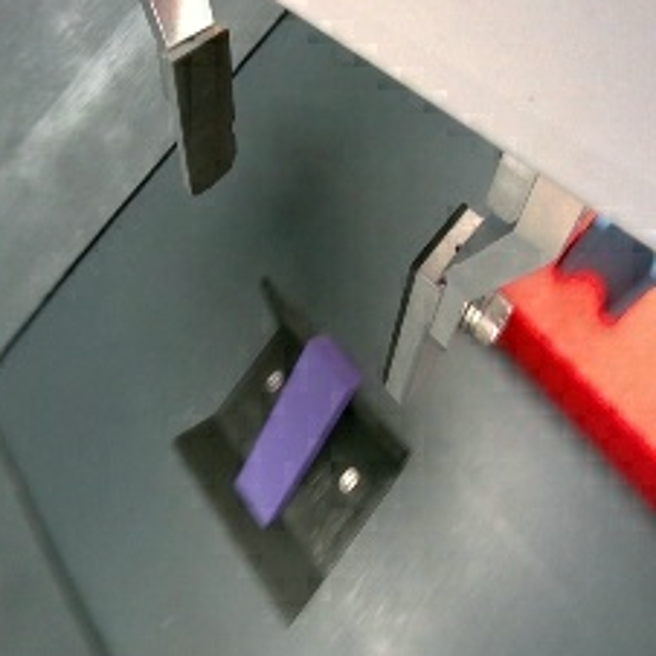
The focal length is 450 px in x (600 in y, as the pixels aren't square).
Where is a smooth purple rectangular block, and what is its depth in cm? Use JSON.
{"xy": [320, 381], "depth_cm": 26.3}
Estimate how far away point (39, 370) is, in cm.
39.3
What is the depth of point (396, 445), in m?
0.263
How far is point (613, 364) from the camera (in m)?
0.259
